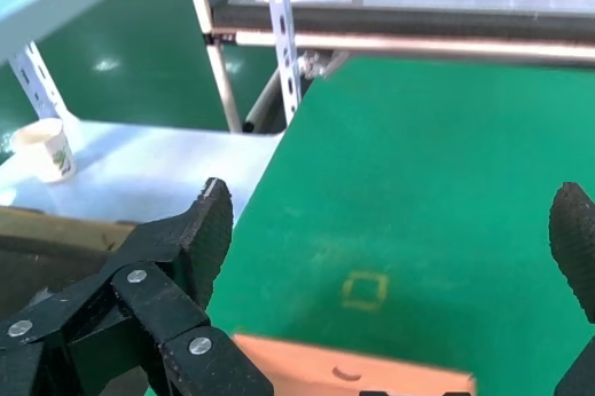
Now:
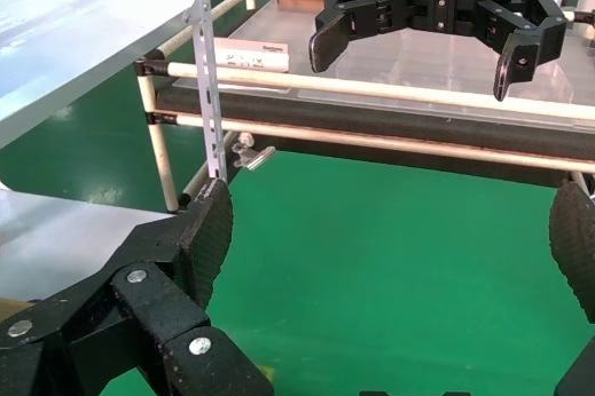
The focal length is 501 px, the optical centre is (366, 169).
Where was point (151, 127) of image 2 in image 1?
[210, 49]
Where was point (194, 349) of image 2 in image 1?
on the gripper
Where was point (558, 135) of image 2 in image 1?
out of view
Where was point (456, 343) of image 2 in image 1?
hidden
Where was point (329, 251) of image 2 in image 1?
[427, 154]
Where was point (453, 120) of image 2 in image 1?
[541, 16]
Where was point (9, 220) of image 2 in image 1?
[81, 148]
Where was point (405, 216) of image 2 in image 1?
[505, 115]
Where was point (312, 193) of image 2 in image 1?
[398, 97]
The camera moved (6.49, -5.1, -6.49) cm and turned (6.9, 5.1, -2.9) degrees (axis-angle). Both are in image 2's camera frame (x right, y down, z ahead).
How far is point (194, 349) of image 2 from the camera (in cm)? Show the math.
Match in image 1: it moves with the camera, so can't triangulate
Depth by eye ≈ 8.5 cm
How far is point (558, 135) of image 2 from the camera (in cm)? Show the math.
Match in image 1: out of view, so can't triangulate
Depth by eye ≈ 94.8 cm
